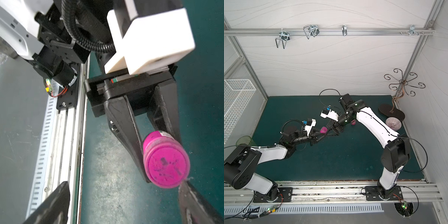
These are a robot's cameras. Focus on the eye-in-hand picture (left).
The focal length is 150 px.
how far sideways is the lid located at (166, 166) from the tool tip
32 millimetres right, roughly.
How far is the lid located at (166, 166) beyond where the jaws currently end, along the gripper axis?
16 millimetres from the fingertips.
